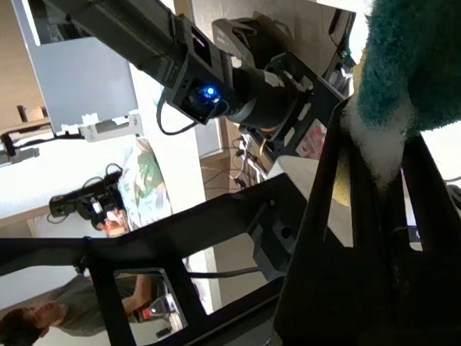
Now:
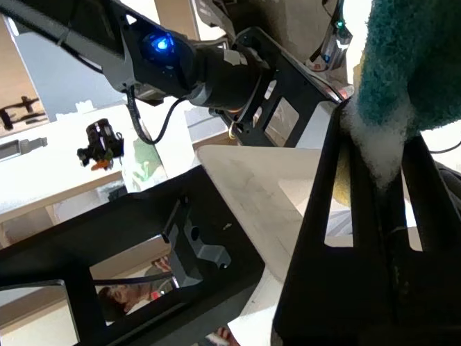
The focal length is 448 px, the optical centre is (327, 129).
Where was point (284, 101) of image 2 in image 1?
[317, 122]
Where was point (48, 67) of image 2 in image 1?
[59, 77]
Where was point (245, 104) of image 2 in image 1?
[279, 124]
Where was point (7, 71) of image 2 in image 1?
[8, 79]
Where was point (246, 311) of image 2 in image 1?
hidden
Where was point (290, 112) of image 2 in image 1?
[324, 133]
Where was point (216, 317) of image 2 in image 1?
hidden
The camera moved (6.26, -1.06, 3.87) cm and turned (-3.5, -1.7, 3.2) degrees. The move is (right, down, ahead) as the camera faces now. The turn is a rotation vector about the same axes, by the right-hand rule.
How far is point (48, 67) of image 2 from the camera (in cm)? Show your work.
Same point in image 1: (59, 77)
Lens distortion: small
With the camera's turn undone = (59, 77) rotated by (3.5, 1.7, -3.2) degrees = (72, 65)
Shift in x = 72 - 48 = 24 px
Pixels from centre = 72 - 327 = -255 px
Depth = (focal length * move right - pixels from centre * move ahead) / shift = (448 * 6.26 - (-255) * 3.87) / 24 = (2804.48 - (-986.85)) / 24 = 3791.33 / 24 = 158.0 cm
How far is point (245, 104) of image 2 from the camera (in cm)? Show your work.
Same point in image 1: (279, 124)
Lens distortion: small
With the camera's turn undone = (279, 124) rotated by (3.5, 1.7, -3.2) degrees = (291, 99)
Shift in x = 291 - 245 = 46 px
Pixels from centre = 291 - 327 = -36 px
Depth = (focal length * move right - pixels from centre * move ahead) / shift = (448 * 6.26 - (-36) * 3.87) / 46 = (2804.48 - (-139.32)) / 46 = 2943.8 / 46 = 64.0 cm
